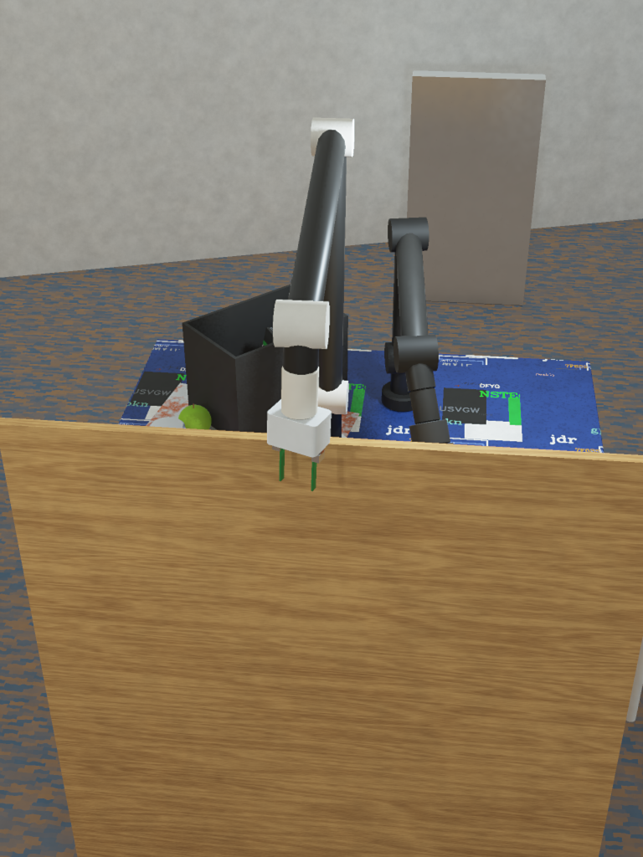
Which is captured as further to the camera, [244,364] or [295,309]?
[244,364]

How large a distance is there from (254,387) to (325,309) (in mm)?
804

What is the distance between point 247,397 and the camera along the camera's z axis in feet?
8.15

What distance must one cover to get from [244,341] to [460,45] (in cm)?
280.8

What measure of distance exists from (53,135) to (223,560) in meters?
3.29

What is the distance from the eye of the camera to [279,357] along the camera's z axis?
249.2 centimetres

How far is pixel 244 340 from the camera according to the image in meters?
2.67

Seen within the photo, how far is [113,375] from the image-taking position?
4.43 meters

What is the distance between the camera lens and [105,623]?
2.13 m

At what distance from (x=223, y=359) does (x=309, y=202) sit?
568 mm

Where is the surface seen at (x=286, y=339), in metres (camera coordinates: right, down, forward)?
(-0.050, -0.129, 1.706)

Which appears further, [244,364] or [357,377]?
[357,377]

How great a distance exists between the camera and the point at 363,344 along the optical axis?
181.91 inches

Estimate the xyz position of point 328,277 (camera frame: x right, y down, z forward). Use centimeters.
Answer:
(1.4, -29.4, 229.0)

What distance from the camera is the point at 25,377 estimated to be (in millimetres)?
4425

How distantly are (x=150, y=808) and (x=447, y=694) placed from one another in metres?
0.71

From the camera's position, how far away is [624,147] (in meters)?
5.39

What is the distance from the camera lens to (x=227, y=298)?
495.0cm

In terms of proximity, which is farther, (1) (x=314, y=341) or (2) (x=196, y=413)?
(2) (x=196, y=413)

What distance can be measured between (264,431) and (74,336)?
231.4 cm

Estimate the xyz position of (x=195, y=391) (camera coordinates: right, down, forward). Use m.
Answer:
(-0.279, -0.083, 2.609)

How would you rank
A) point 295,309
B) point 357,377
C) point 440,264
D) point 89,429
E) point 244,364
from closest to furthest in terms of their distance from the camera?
point 295,309, point 89,429, point 244,364, point 357,377, point 440,264

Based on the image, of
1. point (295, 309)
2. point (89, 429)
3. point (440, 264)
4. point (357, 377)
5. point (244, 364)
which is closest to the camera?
point (295, 309)
